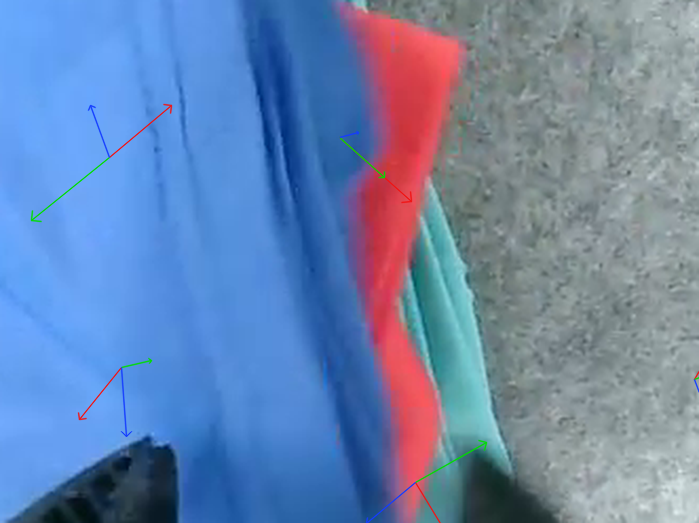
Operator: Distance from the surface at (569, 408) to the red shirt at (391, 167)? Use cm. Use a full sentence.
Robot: The actual distance between the red shirt at (391, 167) and the surface at (569, 408) is close to 9.3 centimetres.
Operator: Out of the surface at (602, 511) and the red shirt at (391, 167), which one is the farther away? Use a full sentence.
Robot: Out of the surface at (602, 511) and the red shirt at (391, 167), the one further from the camera is the surface at (602, 511).
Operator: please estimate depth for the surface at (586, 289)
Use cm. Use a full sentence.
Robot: The surface at (586, 289) is at a depth of 22.8 centimetres.
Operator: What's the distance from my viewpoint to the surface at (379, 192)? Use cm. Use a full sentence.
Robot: The camera is separated from the surface at (379, 192) by 16.7 centimetres.
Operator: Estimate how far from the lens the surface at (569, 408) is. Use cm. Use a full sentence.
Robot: The surface at (569, 408) appears at a camera distance of 23.2 centimetres.
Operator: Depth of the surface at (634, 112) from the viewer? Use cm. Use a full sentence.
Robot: The estimated depth of the surface at (634, 112) from the camera is 22.2 centimetres.
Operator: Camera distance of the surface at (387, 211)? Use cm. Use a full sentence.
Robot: The distance between the camera and the surface at (387, 211) comes out to 16.7 centimetres.
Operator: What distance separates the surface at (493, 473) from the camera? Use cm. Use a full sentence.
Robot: In this image, the depth of the surface at (493, 473) is roughly 12.7 centimetres.
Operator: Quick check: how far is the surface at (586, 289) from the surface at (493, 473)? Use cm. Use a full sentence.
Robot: The real-world distance between the surface at (586, 289) and the surface at (493, 473) is approximately 10.8 centimetres.
